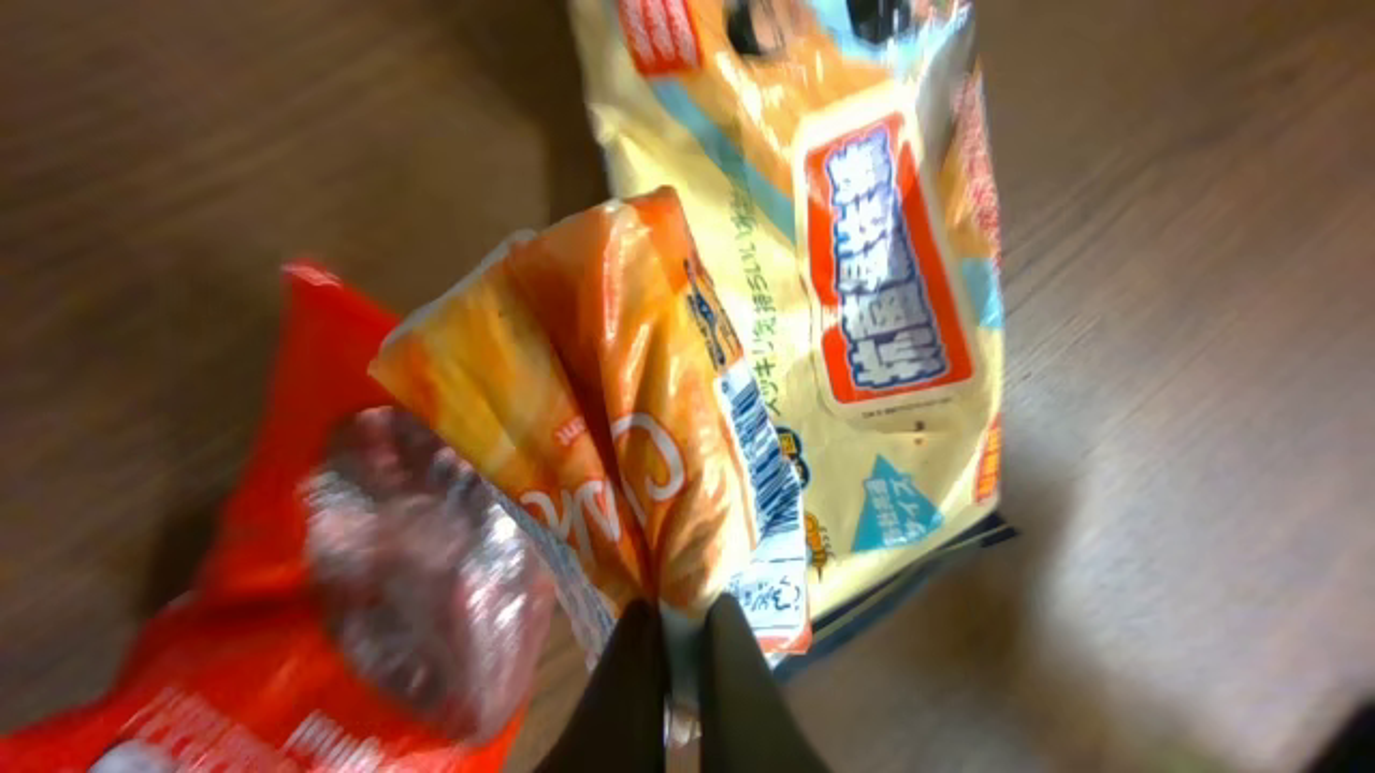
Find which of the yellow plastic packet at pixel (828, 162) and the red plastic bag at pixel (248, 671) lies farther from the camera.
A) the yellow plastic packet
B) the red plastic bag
A

